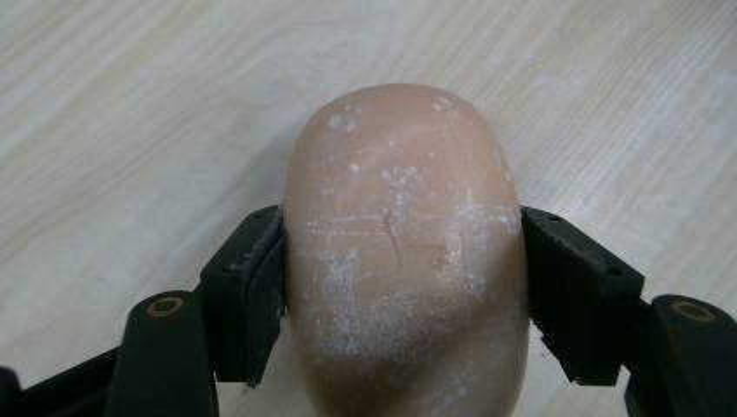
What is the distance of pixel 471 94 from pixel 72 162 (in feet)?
0.443

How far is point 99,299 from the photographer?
11.7cm

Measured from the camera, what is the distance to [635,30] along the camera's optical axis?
139mm

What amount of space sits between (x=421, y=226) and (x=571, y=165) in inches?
3.28

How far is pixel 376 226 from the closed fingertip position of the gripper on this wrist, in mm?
37

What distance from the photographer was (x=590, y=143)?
0.133 m

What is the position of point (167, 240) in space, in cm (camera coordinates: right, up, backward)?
(-6.4, -1.1, -12.0)

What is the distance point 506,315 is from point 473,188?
0.028m

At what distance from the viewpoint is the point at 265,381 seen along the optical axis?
0.374ft

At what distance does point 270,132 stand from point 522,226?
0.084m

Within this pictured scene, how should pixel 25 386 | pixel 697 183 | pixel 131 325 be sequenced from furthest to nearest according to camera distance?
pixel 697 183, pixel 25 386, pixel 131 325

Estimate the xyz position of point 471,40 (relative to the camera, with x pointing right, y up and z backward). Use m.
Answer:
(0.038, 0.060, -0.134)

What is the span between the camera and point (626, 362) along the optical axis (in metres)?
0.069

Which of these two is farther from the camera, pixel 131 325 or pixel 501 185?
pixel 501 185

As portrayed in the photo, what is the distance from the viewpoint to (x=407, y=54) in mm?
132

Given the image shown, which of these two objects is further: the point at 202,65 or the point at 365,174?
the point at 202,65

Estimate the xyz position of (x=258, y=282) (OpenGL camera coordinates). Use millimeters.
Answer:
(-21, -14, -72)

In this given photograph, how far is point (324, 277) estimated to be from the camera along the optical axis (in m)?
0.078

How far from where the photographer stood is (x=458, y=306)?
0.076 m

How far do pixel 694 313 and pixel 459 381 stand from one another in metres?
0.042

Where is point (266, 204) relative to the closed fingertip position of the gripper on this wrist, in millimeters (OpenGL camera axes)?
(-43, 8, -11)

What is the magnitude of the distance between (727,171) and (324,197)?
150mm

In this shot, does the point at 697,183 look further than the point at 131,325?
Yes

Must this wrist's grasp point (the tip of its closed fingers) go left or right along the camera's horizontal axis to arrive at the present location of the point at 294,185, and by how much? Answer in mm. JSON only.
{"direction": "left", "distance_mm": 27}

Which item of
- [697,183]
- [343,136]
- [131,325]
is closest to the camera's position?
[131,325]

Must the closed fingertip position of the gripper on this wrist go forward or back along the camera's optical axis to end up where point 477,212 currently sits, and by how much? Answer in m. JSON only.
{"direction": "back", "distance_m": 0.033}

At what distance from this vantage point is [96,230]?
0.119 metres
